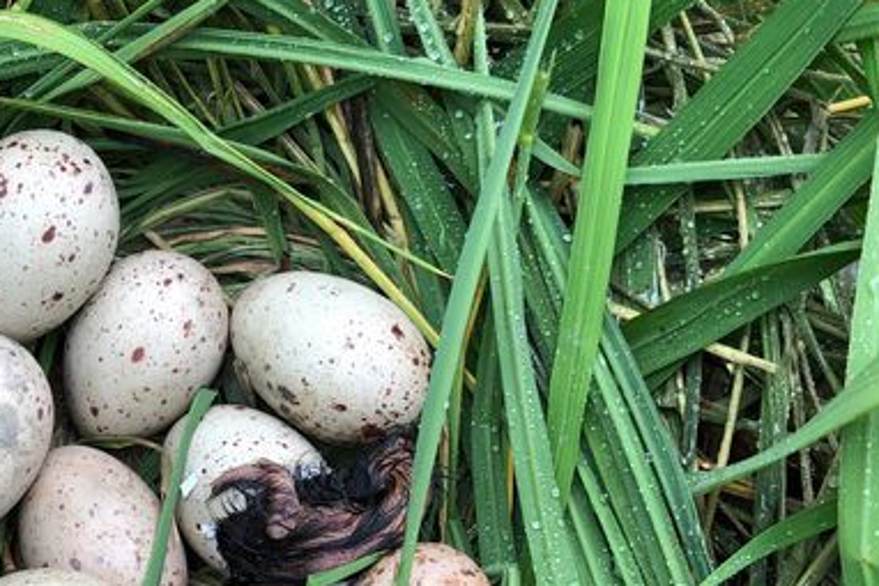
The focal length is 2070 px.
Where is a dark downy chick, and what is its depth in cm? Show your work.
Position in the image: (311, 513)
Edge pixels: (217, 543), (410, 479)
Size in pixels = sqrt((410 - 217)^2 + (543 - 479)^2) = 203 px
Actual size ≈ 3.8 cm
Distance = focal length * actual size / size in pixels = 2070 * 3.8 / 203 = 38.7 cm
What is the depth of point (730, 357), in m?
0.365
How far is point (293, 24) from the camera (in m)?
0.376
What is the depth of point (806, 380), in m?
0.367
